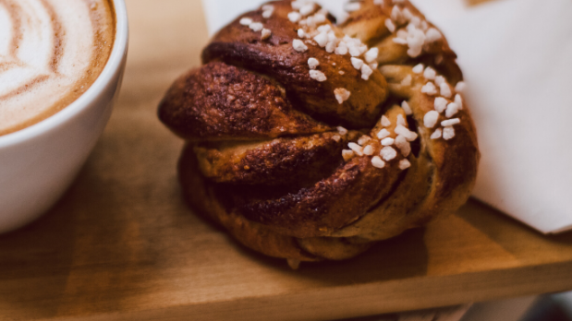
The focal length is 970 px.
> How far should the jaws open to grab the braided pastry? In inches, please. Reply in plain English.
3.4 inches wide.
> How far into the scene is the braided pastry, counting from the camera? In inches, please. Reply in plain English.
Roughly 11.3 inches from the viewpoint.
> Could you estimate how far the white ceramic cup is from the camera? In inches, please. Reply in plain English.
Close to 10.4 inches.
